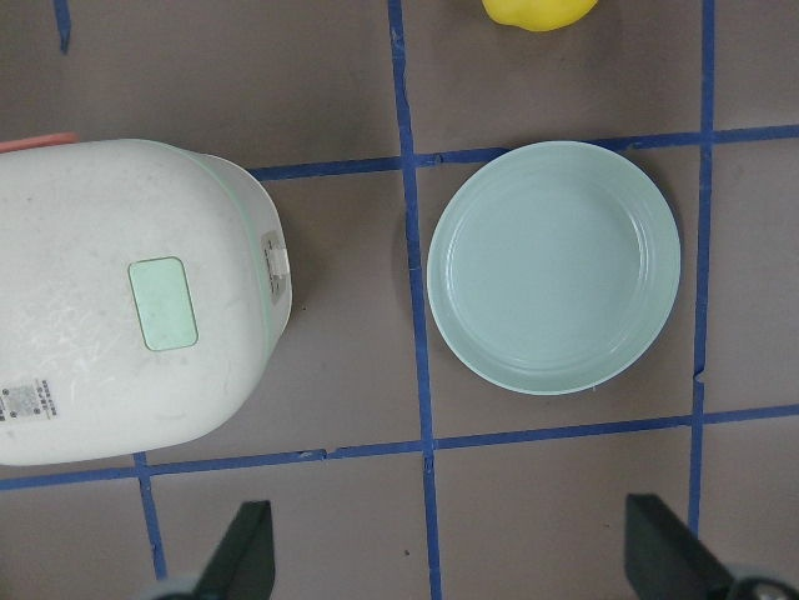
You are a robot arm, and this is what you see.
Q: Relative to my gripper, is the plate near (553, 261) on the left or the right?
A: Right.
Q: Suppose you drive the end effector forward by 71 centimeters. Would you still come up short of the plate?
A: No.
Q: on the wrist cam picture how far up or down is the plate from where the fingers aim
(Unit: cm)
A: Up by 6.0 centimeters.
